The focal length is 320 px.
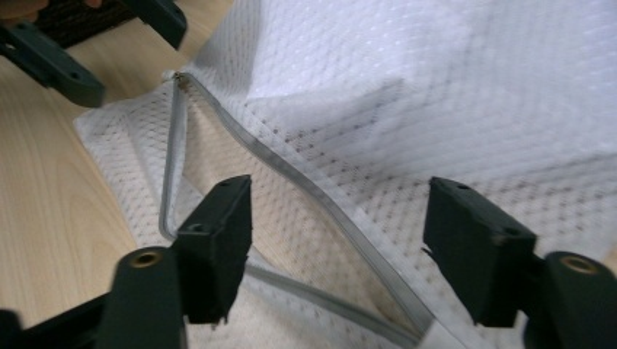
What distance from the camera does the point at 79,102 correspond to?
15.0 cm

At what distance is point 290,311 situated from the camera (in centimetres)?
14.6

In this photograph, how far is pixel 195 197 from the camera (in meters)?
0.188

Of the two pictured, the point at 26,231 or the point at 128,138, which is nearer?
the point at 26,231

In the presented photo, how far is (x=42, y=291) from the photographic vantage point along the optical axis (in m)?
0.166

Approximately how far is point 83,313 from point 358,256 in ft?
0.384

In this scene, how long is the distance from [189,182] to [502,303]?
17.2cm

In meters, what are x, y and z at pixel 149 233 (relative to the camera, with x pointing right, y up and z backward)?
(-0.090, -0.033, -0.178)

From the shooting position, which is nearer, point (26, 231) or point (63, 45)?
point (26, 231)

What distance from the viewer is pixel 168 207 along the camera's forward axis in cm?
18.5

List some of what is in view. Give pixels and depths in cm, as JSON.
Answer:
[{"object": "zipper", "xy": [313, 189], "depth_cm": 17.4}]

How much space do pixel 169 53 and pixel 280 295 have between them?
0.237 metres

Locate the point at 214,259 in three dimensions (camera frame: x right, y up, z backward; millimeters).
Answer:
(-20, -18, -67)

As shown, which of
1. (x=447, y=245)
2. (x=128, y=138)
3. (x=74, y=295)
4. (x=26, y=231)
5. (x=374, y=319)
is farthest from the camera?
(x=128, y=138)

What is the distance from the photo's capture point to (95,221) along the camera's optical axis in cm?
18.7

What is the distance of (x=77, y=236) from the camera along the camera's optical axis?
0.598ft

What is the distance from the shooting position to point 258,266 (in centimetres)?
15.9

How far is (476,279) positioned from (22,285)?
0.714 feet
